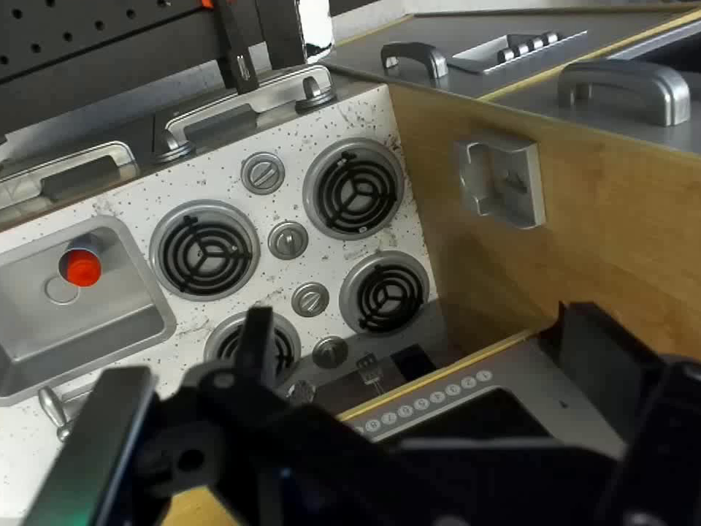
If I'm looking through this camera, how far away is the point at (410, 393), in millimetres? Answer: 518 millimetres
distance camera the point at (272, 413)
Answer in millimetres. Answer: 98 millimetres
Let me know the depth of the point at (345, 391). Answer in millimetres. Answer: 754 millimetres
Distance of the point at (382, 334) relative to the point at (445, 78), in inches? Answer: 14.1 inches
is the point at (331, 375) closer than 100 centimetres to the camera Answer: yes
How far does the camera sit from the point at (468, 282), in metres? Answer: 0.648 metres
